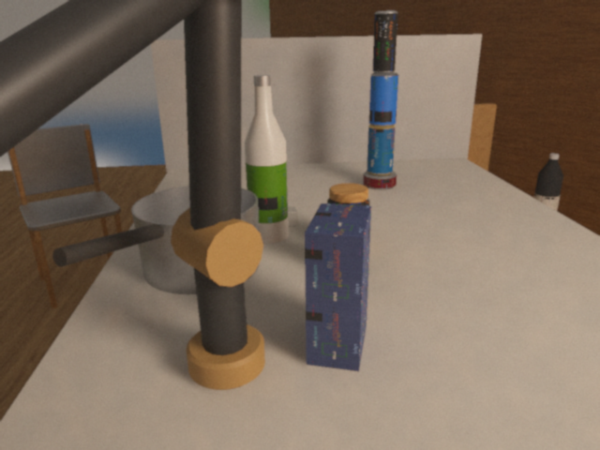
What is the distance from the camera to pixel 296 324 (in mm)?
639

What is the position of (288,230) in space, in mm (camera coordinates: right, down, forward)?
(-23, 10, 927)

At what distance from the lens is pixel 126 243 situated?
61.3 centimetres

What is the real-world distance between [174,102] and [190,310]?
2.801ft

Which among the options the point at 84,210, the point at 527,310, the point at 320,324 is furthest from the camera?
the point at 84,210

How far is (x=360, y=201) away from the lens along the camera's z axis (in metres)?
0.71

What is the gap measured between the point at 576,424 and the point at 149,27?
53.0 cm

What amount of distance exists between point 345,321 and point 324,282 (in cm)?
5.2

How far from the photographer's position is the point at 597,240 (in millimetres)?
881

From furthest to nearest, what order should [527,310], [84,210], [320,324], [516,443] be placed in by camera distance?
1. [84,210]
2. [527,310]
3. [320,324]
4. [516,443]

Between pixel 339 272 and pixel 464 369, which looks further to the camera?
pixel 464 369

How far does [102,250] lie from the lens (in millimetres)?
577

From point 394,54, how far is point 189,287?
0.73 meters

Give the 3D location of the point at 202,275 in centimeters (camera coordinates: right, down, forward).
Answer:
(-10.2, 5.2, 49.1)

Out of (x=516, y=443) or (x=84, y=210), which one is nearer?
(x=516, y=443)

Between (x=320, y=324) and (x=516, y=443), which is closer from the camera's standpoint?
(x=516, y=443)

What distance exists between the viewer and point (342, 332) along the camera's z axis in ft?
1.74

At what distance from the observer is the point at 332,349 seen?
54.3 centimetres

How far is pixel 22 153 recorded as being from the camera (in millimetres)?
2488

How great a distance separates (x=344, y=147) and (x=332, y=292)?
986 mm

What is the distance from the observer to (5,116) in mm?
280

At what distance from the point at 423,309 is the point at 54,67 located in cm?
54.2

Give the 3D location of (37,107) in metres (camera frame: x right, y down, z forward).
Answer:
(-0.165, -0.074, 0.295)
